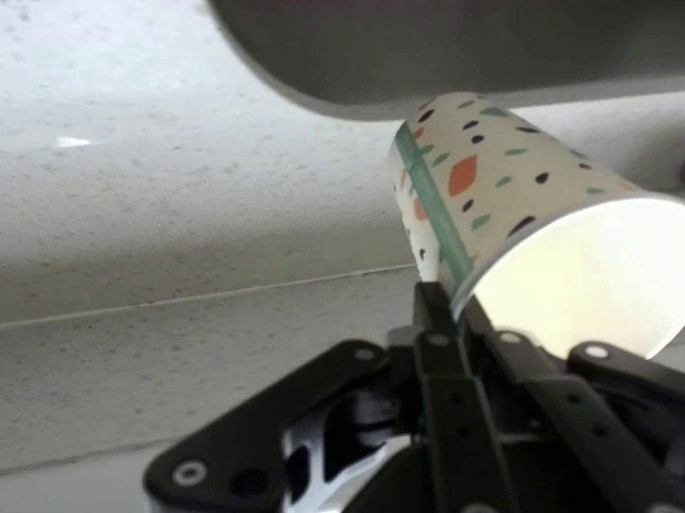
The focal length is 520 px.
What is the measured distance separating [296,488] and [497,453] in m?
0.038

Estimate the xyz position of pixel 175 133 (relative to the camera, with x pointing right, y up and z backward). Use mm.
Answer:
(-88, 65, -278)

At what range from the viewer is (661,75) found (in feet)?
1.131

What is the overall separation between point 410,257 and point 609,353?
271 millimetres

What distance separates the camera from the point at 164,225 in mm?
320

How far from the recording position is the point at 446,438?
8.5 centimetres

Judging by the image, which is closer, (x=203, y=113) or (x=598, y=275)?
(x=598, y=275)

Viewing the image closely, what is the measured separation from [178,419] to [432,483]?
10.46 inches

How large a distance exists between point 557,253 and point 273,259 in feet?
0.688

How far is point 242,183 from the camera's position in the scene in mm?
310

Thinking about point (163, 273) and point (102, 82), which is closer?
point (102, 82)

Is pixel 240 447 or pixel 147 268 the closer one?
pixel 240 447

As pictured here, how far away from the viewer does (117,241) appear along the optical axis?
32.0 centimetres

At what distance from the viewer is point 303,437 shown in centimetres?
9.9

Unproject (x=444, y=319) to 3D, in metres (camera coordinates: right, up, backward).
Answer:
(0.027, -0.017, -0.139)

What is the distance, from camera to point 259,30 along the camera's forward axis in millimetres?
278

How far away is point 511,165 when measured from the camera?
0.160 meters
